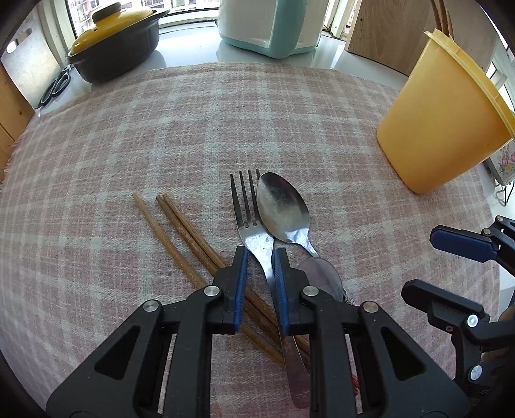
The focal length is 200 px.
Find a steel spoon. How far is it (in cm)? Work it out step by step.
Pixel: (283, 211)
Opposite edges: (263, 224), (307, 209)
Size in pixels = √((307 − 263)² + (224 − 209)²) = 46 px
Real size ≈ 3.3 cm
Distance = focal length × real size ÷ size in pixels = 200 × 3.3 ÷ 46 = 14.3 cm
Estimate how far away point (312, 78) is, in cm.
21.2
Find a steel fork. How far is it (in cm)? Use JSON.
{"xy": [254, 235], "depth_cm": 13.1}
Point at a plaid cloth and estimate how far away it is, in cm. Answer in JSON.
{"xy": [97, 272], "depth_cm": 10.9}
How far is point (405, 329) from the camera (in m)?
0.111
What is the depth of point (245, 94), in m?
0.185
